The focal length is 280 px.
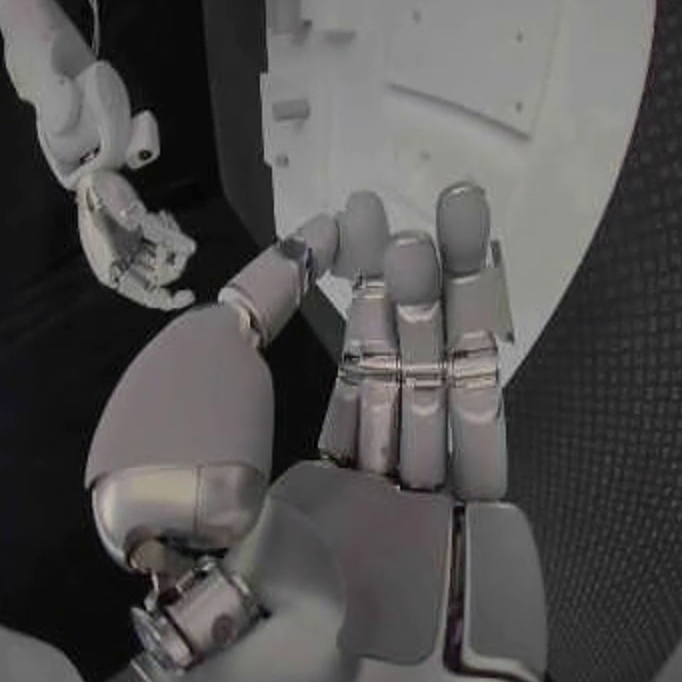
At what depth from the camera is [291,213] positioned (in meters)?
0.368

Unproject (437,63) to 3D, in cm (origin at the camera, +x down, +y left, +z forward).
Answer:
(-13.5, -6.5, 12.6)

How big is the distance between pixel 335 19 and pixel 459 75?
0.112m

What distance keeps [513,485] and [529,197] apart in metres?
0.195

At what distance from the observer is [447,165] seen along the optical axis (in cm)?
15.4

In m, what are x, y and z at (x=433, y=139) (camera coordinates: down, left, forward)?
(-0.107, -0.065, 0.157)

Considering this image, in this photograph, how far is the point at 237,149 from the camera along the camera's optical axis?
45.9 centimetres

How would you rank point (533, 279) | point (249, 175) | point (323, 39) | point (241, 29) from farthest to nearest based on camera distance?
point (249, 175) > point (241, 29) > point (323, 39) > point (533, 279)

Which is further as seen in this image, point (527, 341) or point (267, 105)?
point (267, 105)

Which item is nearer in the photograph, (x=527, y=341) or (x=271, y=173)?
(x=527, y=341)

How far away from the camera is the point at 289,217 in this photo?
0.380 meters

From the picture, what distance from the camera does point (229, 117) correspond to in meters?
0.438

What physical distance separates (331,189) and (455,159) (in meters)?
0.155

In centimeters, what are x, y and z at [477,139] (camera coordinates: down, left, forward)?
(-9.7, -8.8, 13.8)

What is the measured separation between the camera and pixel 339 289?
0.339 metres

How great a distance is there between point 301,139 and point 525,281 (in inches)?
9.66

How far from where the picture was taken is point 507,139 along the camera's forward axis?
0.124 m

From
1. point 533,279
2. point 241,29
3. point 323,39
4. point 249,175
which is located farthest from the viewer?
point 249,175

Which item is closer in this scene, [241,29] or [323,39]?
[323,39]

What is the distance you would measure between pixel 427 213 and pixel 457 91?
71 millimetres

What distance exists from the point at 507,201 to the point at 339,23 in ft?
0.550

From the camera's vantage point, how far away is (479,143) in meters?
0.138

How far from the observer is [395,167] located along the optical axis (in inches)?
7.51
